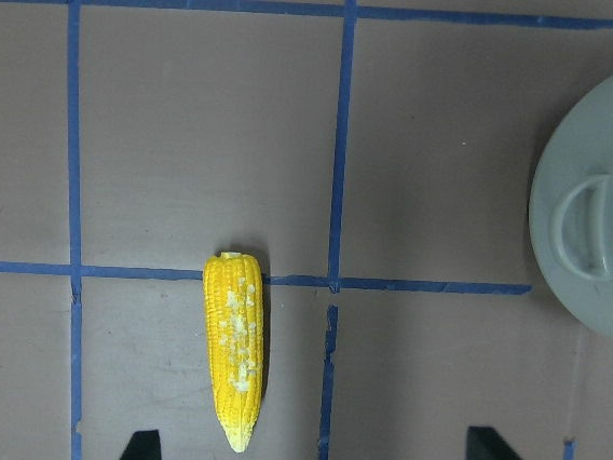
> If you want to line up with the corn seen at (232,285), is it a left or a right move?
left
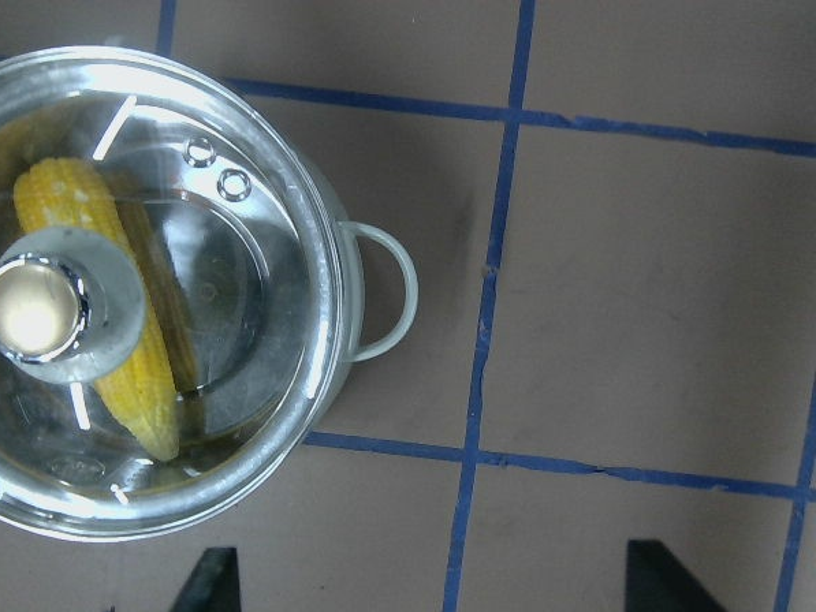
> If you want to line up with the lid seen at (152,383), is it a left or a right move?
left
